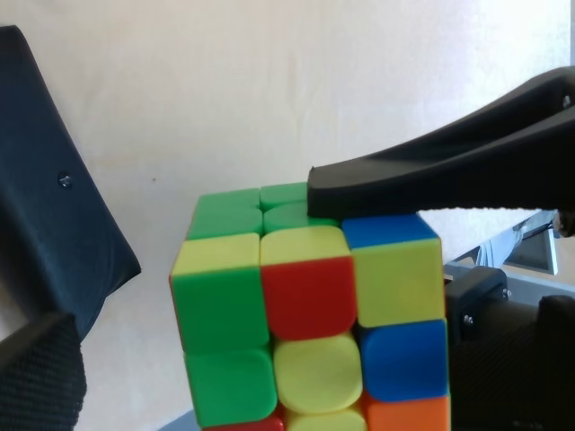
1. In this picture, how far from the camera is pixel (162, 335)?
15.4 in
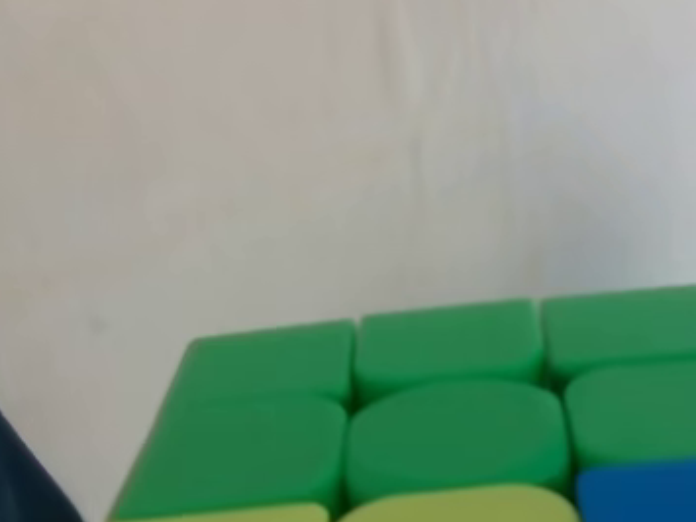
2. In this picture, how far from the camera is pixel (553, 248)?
18.6 in
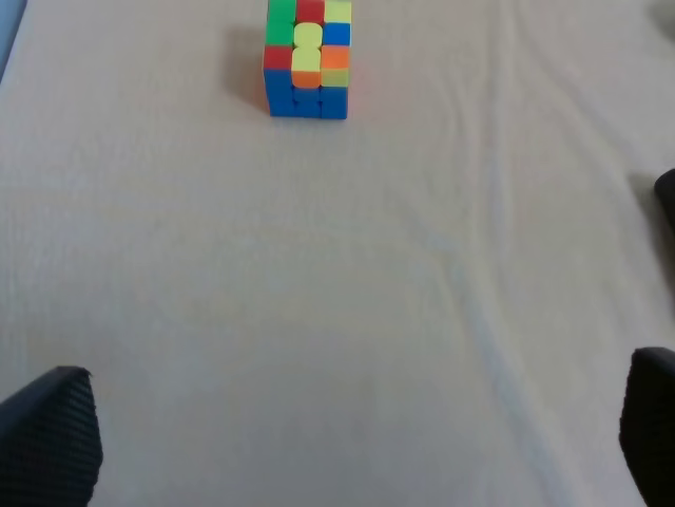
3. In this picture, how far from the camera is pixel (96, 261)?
16.8 in
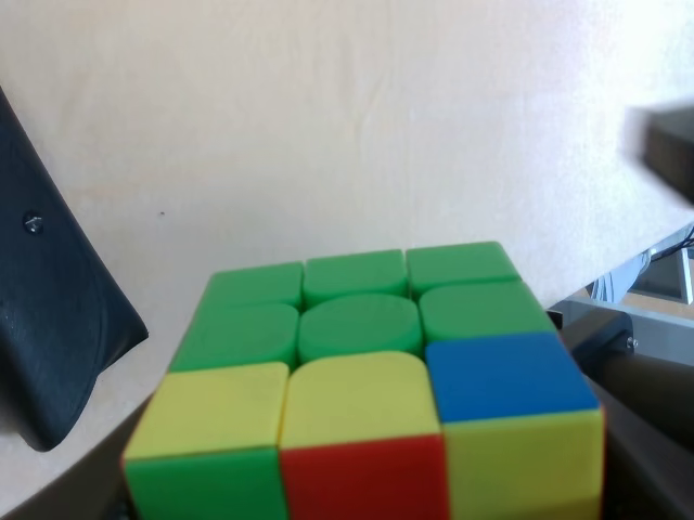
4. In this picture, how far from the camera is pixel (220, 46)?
13.5 in
